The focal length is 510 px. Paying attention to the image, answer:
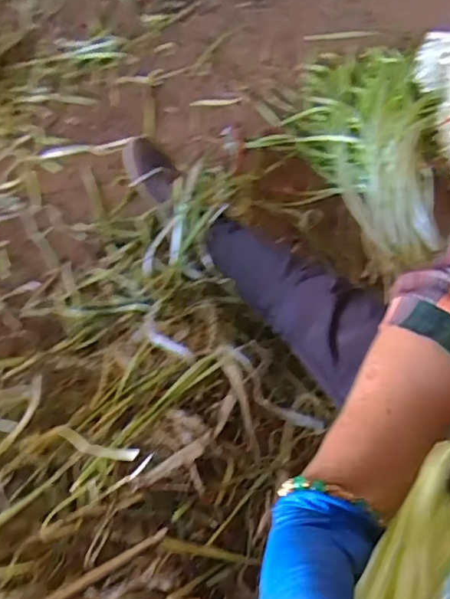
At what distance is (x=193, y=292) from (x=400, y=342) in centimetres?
62.6

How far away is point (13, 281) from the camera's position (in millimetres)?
1029

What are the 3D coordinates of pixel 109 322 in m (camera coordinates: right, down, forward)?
(-0.186, 0.046, 0.884)

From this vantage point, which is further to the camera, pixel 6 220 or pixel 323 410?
pixel 6 220

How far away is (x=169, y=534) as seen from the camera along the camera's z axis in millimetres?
538

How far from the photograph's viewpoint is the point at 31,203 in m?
1.12

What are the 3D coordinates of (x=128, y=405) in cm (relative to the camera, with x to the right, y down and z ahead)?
(-11.6, 13.6, 64.3)

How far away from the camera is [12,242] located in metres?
1.08

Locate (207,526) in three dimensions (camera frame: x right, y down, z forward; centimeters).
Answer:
(-1.9, 26.6, 57.0)

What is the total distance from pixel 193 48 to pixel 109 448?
1052mm

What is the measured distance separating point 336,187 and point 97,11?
0.80 meters

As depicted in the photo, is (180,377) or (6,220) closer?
(180,377)

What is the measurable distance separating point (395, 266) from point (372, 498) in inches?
24.66

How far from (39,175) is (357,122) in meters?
0.65

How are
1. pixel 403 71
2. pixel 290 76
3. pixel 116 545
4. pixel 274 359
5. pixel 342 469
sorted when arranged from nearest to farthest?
pixel 342 469, pixel 116 545, pixel 274 359, pixel 403 71, pixel 290 76

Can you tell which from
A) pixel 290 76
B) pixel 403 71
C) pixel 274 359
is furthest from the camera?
pixel 290 76

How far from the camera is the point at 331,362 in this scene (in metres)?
0.58

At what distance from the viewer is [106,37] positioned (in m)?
1.32

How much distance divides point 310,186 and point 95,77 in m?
0.59

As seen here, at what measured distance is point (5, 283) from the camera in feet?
3.38

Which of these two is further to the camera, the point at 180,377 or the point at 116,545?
the point at 180,377

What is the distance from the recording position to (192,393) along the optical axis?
26.88 inches

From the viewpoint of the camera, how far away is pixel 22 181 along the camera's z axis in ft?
3.81
